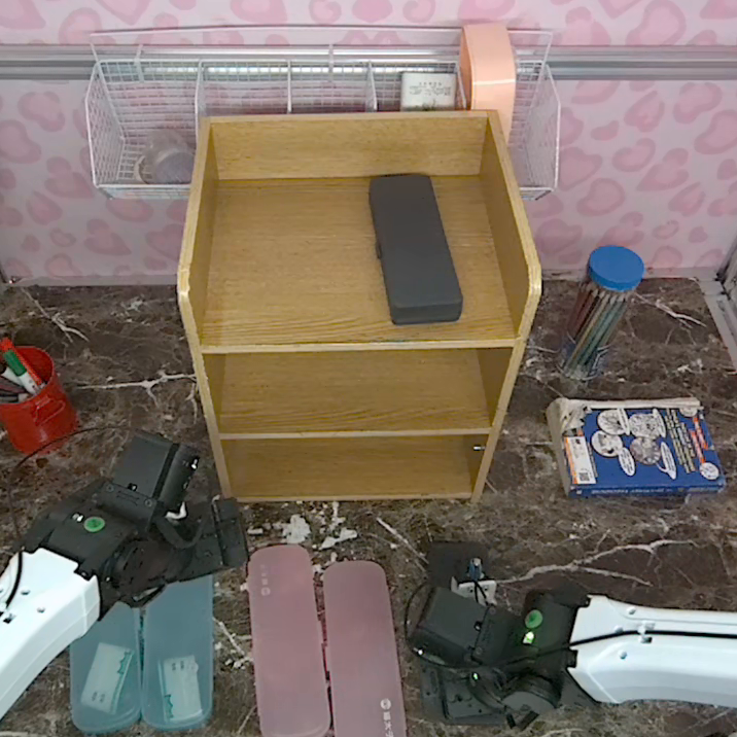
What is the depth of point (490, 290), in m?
0.78
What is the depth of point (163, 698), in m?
0.82
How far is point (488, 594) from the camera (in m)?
0.77
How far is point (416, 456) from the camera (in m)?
0.99
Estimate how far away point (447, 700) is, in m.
0.74
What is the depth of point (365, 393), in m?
0.89
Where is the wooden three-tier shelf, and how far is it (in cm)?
(317, 395), 88.6 cm
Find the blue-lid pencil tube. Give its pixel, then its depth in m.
(616, 272), 0.964 m
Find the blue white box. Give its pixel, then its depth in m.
(602, 446), 1.001 m
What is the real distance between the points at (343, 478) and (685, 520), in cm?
43.1
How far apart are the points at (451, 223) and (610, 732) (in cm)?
56.5
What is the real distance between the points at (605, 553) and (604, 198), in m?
0.53
